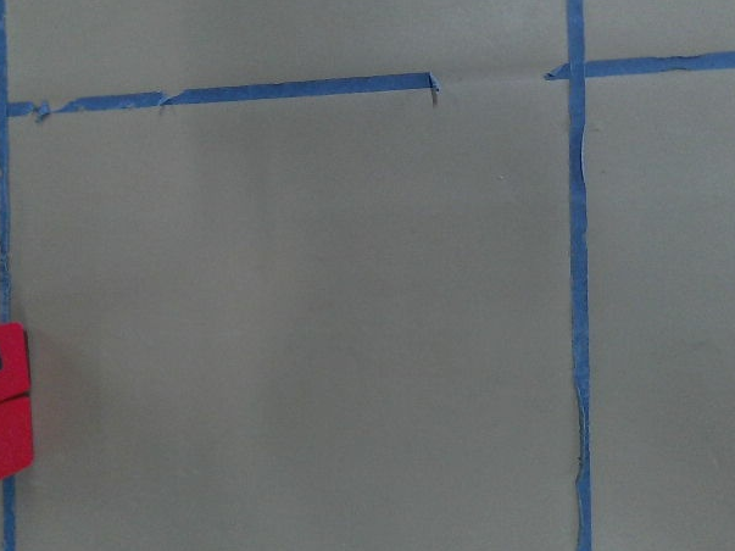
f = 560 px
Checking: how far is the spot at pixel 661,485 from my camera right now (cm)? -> 34.3 cm or so.
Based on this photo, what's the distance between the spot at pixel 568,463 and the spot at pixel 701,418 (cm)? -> 8.4 cm or so.
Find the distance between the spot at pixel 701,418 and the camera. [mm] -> That's 339 mm.
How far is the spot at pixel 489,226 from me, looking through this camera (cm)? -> About 35.6 cm from the camera.
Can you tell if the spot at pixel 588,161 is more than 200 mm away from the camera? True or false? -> True.
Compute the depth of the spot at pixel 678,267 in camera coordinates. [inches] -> That's 13.4 in.
